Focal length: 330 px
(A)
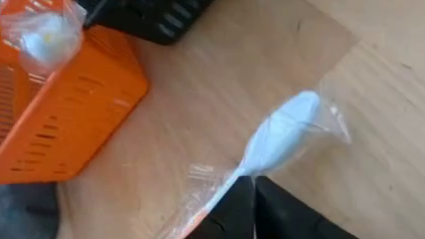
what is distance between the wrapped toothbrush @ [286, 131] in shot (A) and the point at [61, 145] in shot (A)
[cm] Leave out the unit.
13.3
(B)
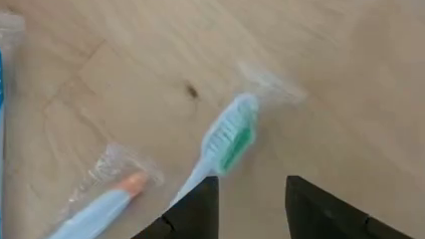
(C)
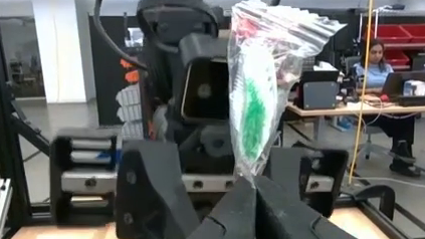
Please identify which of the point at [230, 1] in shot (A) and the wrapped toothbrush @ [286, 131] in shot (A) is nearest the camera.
wrapped toothbrush @ [286, 131] in shot (A)
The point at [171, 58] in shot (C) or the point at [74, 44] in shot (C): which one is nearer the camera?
point at [171, 58] in shot (C)
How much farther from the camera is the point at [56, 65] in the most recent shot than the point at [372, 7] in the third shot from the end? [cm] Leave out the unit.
503.0
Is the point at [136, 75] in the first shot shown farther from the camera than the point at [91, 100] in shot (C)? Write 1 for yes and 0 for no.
0
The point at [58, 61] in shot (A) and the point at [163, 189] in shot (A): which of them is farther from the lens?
point at [163, 189] in shot (A)
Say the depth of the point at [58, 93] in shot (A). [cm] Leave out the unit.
16.0
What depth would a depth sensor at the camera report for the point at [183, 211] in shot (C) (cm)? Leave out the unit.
14.8
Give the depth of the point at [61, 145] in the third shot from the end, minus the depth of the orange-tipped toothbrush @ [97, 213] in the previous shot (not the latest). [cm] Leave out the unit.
3.9
